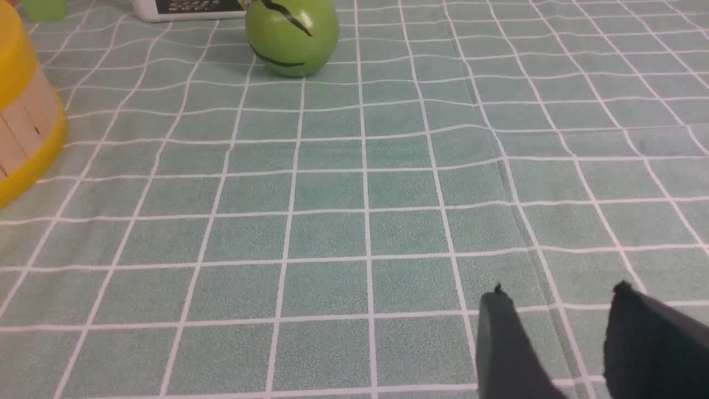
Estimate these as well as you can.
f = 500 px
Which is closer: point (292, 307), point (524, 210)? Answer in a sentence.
In this photo, of point (292, 307) and point (524, 210), the one closer to the camera is point (292, 307).
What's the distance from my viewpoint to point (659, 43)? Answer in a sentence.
From the lens, point (659, 43) is about 45.2 centimetres away.
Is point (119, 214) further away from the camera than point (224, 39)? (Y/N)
N
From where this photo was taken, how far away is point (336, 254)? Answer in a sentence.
The range from the camera to point (336, 254) is 28.6 centimetres.
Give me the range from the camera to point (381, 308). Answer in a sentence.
Judging by eye, point (381, 308) is 25.9 centimetres from the camera.
